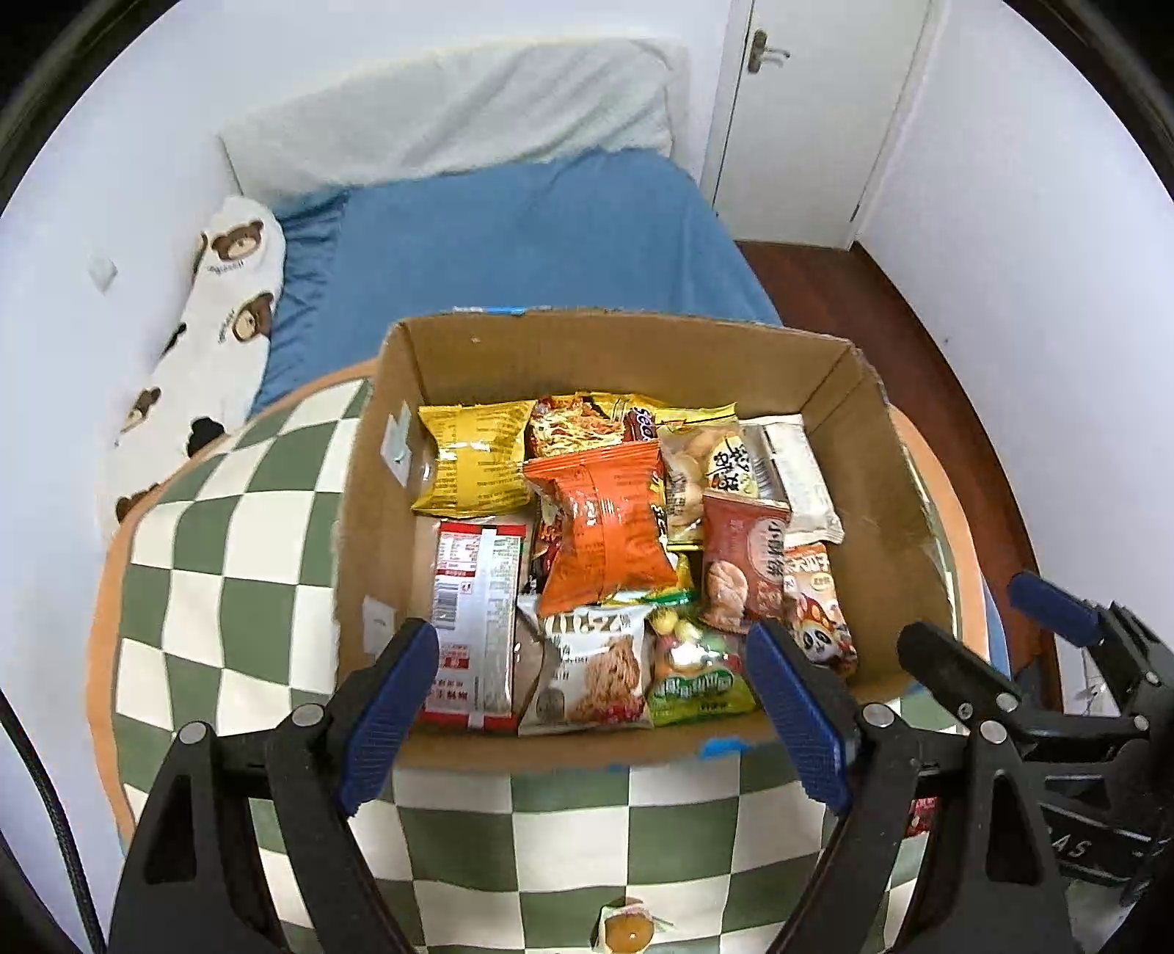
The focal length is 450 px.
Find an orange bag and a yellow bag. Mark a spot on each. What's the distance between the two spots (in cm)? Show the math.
Orange bag: at (609, 551), depth ≈ 24.0 cm
Yellow bag: at (478, 478), depth ≈ 28.6 cm
Difference across the image ≈ 9.1 cm
Depth difference = 28.6 - 24.0 = 4.6 cm
Straight-line distance = √(difference across the image² + depth difference²) = √(9.1² + 4.6²) = 10.2 cm
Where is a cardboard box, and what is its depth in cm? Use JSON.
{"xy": [470, 356], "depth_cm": 28.7}
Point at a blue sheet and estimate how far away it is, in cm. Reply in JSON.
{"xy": [593, 230], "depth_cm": 98.4}
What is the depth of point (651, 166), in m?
1.14
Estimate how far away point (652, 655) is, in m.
0.28
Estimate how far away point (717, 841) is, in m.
0.24
